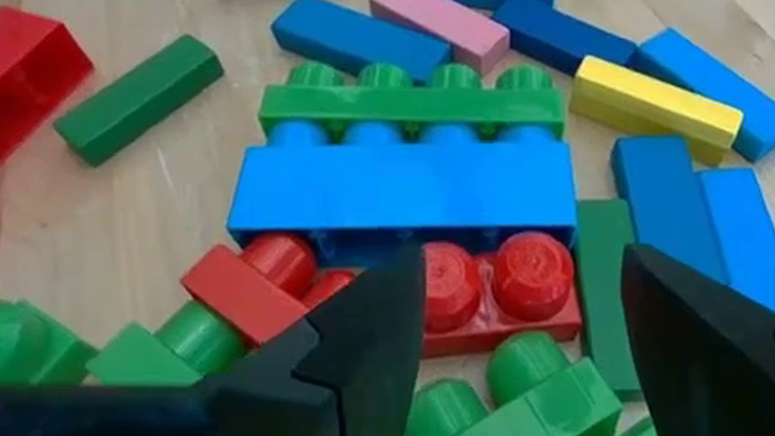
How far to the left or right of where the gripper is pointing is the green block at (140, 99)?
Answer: Approximately 162 millimeters to the left.
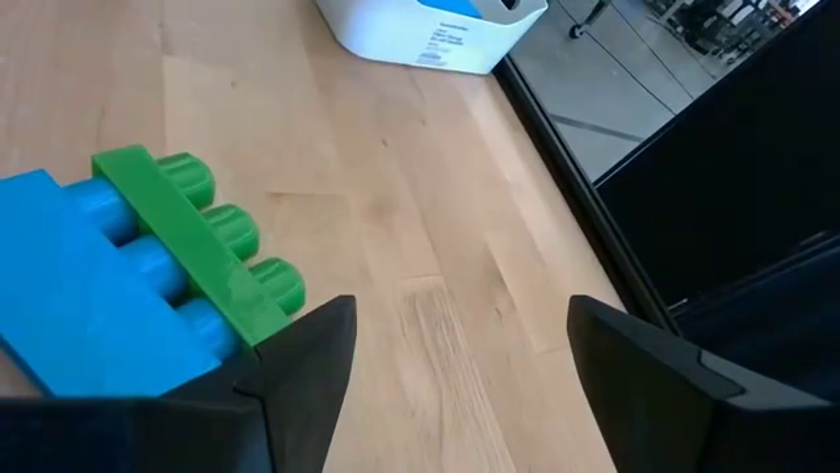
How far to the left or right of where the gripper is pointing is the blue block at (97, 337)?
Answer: Approximately 111 millimeters to the left.
